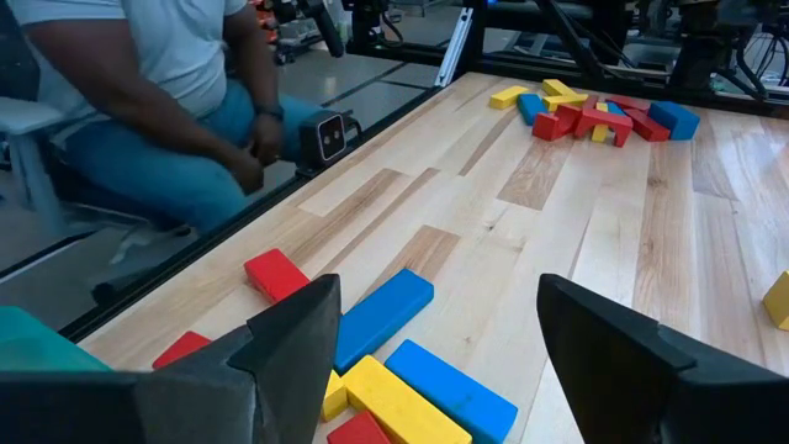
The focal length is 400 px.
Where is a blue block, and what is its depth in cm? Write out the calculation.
Location: (379, 316)
Opposite edges: (363, 301), (391, 335)
Size in pixels = √((391 - 363)² + (335 - 301)²) = 44 px
Actual size ≈ 3.0 cm
Depth = focal length · actual size / size in pixels = 400 · 3.0 / 44 = 27.3 cm
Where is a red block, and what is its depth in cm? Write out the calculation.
Location: (277, 278)
Opposite edges: (259, 290), (289, 260)
Size in pixels = √((289 - 259)² + (290 - 260)²) = 42 px
Actual size ≈ 3.1 cm
Depth = focal length · actual size / size in pixels = 400 · 3.1 / 42 = 29.5 cm
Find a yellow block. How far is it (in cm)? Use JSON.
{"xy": [414, 423], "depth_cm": 20.6}
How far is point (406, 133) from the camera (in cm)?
52.9
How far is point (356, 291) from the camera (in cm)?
30.2
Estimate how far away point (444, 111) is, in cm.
58.9
